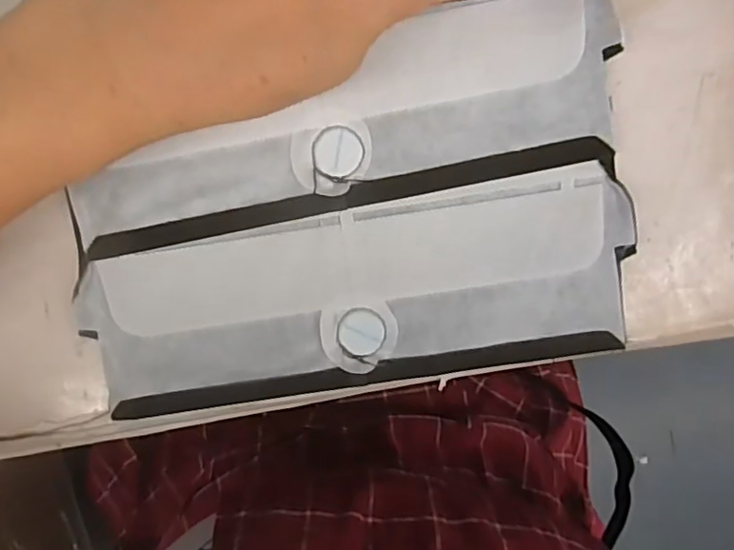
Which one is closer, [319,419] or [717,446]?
[319,419]

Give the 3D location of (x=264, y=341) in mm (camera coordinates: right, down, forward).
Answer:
(-47, 30, 263)

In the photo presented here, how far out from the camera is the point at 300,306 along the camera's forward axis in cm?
26.3

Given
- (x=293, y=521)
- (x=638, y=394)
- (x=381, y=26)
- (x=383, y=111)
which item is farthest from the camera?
(x=638, y=394)

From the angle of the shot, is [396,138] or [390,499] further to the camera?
[390,499]

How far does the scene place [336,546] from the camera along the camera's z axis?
0.897ft

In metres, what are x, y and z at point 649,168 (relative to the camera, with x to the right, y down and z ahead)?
(0.123, -0.046, 0.259)

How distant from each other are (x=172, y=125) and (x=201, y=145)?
0.073m

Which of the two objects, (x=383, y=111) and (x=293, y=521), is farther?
(x=293, y=521)

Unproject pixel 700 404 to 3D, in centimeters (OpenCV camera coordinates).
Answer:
(66.1, 25.9, 115.7)

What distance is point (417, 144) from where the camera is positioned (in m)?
0.253

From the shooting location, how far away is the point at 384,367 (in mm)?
263

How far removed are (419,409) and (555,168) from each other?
218 mm

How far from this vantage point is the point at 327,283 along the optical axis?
26.2cm

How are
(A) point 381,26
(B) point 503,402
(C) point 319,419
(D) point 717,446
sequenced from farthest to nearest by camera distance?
(D) point 717,446, (B) point 503,402, (C) point 319,419, (A) point 381,26

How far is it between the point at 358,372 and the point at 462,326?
5.1 cm

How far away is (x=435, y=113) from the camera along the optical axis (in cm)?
25.3

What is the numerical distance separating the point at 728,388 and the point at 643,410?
0.604 ft

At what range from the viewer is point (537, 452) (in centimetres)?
42.4

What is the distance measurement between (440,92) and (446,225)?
5.6 centimetres

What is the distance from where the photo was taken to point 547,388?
490mm

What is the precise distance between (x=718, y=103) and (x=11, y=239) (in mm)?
312

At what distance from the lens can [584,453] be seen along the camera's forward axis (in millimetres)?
517
